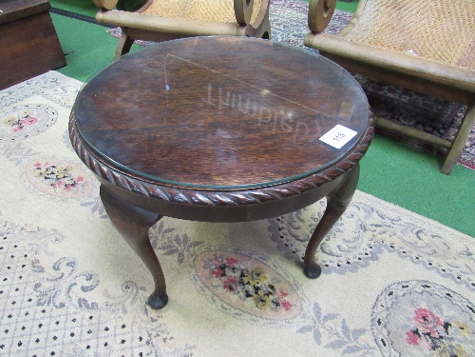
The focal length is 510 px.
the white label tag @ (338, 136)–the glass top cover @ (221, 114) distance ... 24.4 centimeters
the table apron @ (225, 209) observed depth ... 93.5 centimeters
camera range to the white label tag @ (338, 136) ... 99.5 centimeters
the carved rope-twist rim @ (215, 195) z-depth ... 89.8 centimeters
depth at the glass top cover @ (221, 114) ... 106.0 centimeters
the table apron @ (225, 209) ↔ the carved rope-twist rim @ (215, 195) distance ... 4.9 centimeters
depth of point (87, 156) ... 96.9 centimeters
